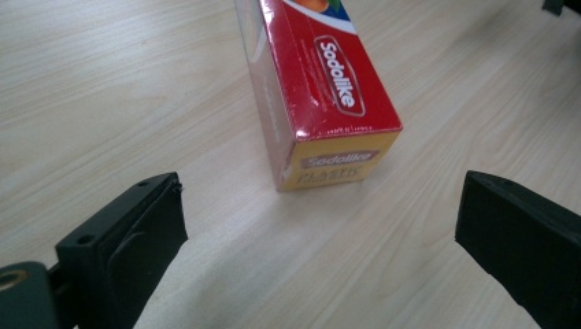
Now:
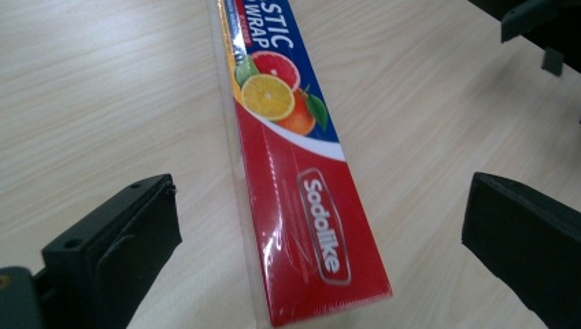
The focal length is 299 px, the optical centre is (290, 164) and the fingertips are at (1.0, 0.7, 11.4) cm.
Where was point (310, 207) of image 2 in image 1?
[326, 61]
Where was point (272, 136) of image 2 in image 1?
[289, 9]
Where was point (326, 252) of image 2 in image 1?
[342, 93]
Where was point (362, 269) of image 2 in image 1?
[375, 108]
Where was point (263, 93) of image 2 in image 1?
out of view
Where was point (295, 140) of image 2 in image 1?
[311, 14]
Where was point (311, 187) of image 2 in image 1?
[327, 47]
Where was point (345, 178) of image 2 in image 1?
[357, 45]
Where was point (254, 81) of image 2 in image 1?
out of view
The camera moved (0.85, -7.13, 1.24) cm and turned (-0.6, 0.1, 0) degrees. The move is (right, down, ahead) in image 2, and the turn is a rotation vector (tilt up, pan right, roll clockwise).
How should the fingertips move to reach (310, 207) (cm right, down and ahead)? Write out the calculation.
Match in image 1: (326, 61)
Lens distortion: small
With the camera's turn undone = (326, 61) rotated by (0.6, -0.1, 0) degrees = (326, 58)
Shift in y = 58 - 207 = -149 px
Pixels from centre = 58 - 164 = -106 px
Depth = (focal length · move down - pixels from centre · move ahead) / shift = (299 · (-7.13) - (-106) · 1.24) / (-149) = (-2131.87 - (-131.44)) / (-149) = -2000.43 / (-149) = 13.4 cm
Right of the camera = (x - centre x) · depth / focal length = (310 - 290) · 13.4 / 299 = 0.9 cm
Down from the camera = (y - centre y) · depth / focal length = (207 - 164) · 13.4 / 299 = 1.9 cm
Offset = (right, down, depth) - fingertips = (0.9, 1.9, 13.4) - (1.0, 0.7, 11.4) = (-0.1, 1.2, 2.0) cm
Would closing now pinch that exact spot? no
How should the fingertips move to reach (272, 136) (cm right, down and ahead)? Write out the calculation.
Match in image 1: (289, 9)
Lens distortion: small
With the camera's turn undone = (289, 9) rotated by (0.6, -0.1, 0) degrees = (288, 5)
Shift in y = 5 - 136 = -131 px
Pixels from centre = 5 - 164 = -159 px
Depth = (focal length · move down - pixels from centre · move ahead) / shift = (299 · (-7.13) - (-159) · 1.24) / (-131) = (-2131.87 - (-197.16)) / (-131) = -1934.71 / (-131) = 14.8 cm
Right of the camera = (x - centre x) · depth / focal length = (272 - 290) · 14.8 / 299 = -0.9 cm
Down from the camera = (y - centre y) · depth / focal length = (136 - 164) · 14.8 / 299 = -1.4 cm
Offset = (right, down, depth) - fingertips = (-0.9, -1.4, 14.8) - (1.0, 0.7, 11.4) = (-1.9, -2.1, 3.4) cm
Would closing now pinch that exact spot? no
